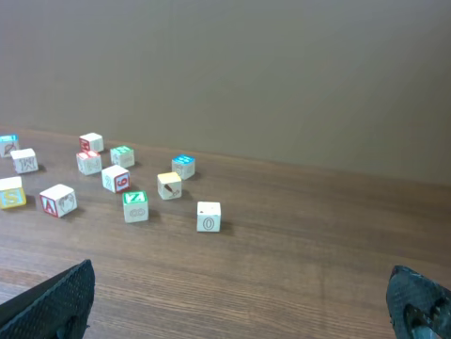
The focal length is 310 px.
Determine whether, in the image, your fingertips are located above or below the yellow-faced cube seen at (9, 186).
below
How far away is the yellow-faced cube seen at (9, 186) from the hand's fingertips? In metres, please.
0.439
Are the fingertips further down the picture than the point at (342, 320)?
no
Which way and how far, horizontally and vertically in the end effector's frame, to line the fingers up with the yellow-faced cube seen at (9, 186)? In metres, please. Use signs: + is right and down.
-0.313, 0.119
